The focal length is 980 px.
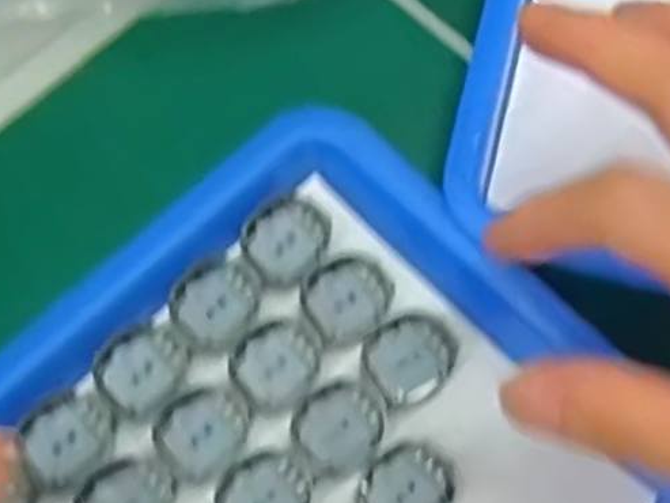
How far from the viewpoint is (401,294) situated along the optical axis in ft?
1.021

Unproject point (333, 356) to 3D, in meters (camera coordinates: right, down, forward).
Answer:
(0.000, 0.032, 0.303)

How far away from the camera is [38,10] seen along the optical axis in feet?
1.070

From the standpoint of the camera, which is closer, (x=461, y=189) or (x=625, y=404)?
(x=625, y=404)

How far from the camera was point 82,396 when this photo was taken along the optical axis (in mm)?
283

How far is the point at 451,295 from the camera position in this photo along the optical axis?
12.13 inches

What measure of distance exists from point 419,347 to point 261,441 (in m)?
0.055

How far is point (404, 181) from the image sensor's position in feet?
0.984

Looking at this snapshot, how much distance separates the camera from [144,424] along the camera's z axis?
28.8cm

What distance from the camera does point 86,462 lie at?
0.280 meters

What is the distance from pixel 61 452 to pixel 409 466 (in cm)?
10.0

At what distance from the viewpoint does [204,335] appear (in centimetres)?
29.6

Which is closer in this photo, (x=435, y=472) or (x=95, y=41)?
(x=435, y=472)

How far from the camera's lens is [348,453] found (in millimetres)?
288

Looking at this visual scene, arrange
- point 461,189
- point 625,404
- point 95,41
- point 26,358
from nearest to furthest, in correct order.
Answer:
point 625,404, point 26,358, point 461,189, point 95,41

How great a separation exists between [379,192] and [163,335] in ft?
0.261

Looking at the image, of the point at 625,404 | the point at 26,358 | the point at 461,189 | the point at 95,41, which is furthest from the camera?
the point at 95,41

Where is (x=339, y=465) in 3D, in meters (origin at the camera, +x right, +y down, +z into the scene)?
(0.001, 0.062, 0.286)

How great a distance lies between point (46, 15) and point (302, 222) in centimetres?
11.4

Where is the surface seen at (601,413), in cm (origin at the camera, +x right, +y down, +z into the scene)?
(5.9, 3.6, 22.4)

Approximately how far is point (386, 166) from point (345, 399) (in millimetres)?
71

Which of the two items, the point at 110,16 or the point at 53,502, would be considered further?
the point at 110,16

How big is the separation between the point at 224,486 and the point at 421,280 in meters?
0.088
